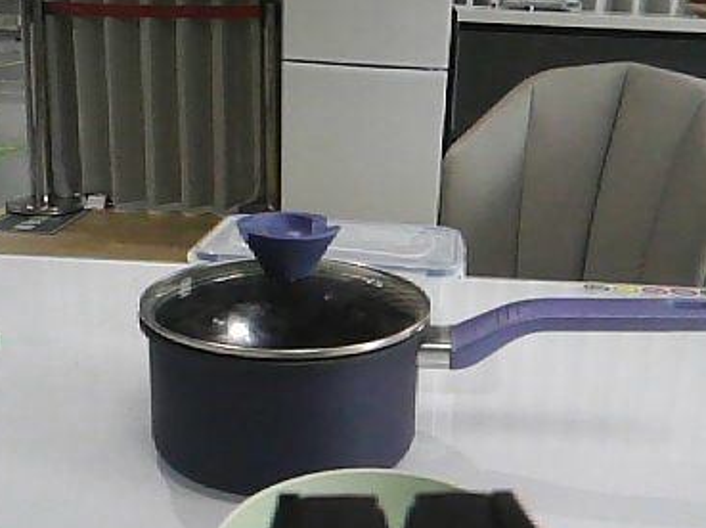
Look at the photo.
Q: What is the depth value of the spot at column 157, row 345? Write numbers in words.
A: fifty-two centimetres
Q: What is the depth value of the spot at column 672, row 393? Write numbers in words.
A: sixty-eight centimetres
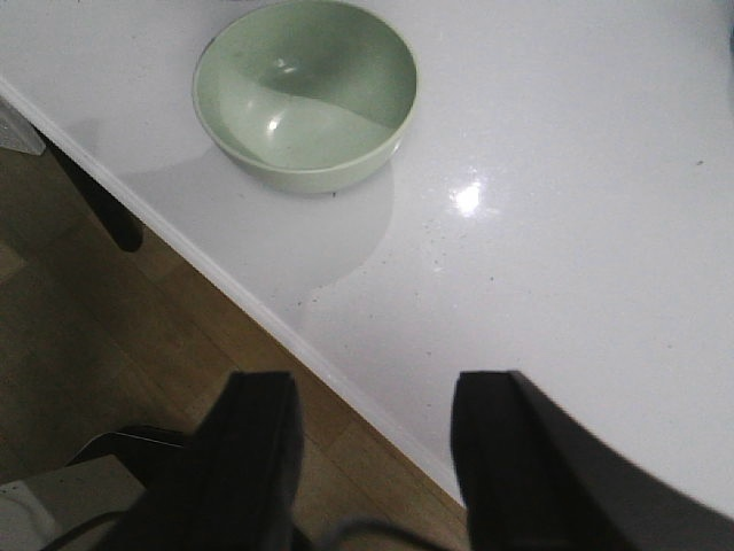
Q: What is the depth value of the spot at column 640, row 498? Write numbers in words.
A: seven centimetres
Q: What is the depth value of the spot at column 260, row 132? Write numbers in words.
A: thirty-eight centimetres
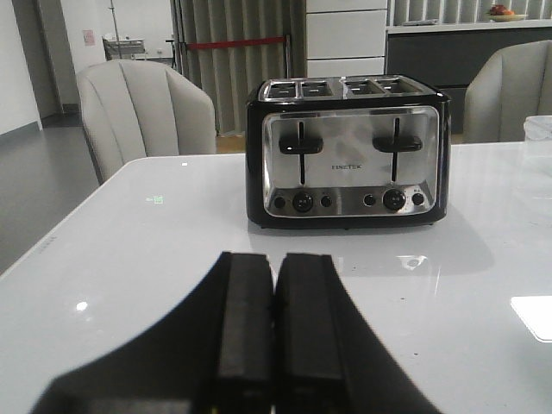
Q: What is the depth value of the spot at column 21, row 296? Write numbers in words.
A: forty-six centimetres
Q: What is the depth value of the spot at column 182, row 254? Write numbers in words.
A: fifty-three centimetres
